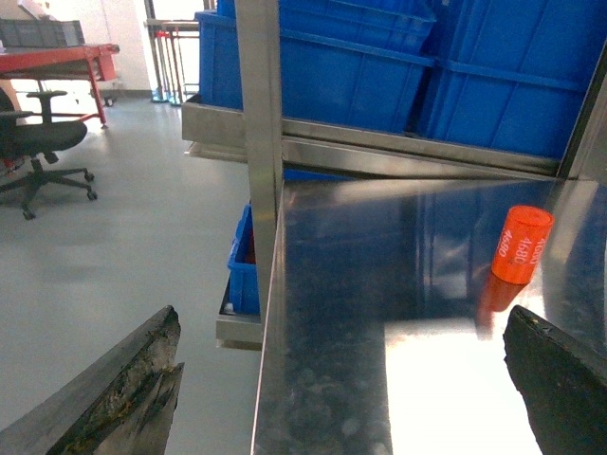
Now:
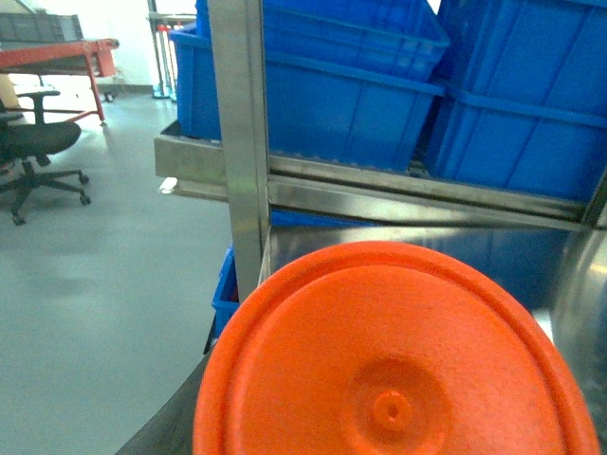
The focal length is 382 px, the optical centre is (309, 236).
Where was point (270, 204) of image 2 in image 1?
[283, 160]
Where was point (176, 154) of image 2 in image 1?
[200, 118]
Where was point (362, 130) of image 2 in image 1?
[362, 99]
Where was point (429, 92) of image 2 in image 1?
[419, 63]
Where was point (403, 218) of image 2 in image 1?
[400, 172]
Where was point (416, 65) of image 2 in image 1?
[408, 40]
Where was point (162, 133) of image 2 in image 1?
[188, 100]
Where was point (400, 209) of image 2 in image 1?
[397, 164]
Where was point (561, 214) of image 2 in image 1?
[539, 169]
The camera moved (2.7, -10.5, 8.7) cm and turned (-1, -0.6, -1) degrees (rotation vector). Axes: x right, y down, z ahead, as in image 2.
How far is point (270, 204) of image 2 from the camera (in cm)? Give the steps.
Same point in image 1: (283, 160)
Lens distortion: small
With the camera's turn undone = (283, 160) rotated by (1, 0.6, 1) degrees = (288, 153)
Shift in y = 153 - 204 = -51 px
Pixels from centre = 153 - 236 = -83 px
Depth = (focal length × move down - pixels from centre × move ahead) / shift = (382 × (-10.5) - (-83) × 8.7) / (-51) = (-4011 - (-722.1)) / (-51) = -3288.9 / (-51) = 64.5 cm
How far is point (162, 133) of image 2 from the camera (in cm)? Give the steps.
Same point in image 1: (188, 100)
Lens distortion: small
With the camera's turn undone = (188, 100) rotated by (1, 0.6, 1) degrees = (194, 91)
Shift in y = 91 - 133 = -42 px
Pixels from centre = 91 - 236 = -145 px
Depth = (focal length × move down - pixels from centre × move ahead) / shift = (382 × (-10.5) - (-145) × 8.7) / (-42) = (-4011 - (-1261.5)) / (-42) = -2749.5 / (-42) = 65.5 cm
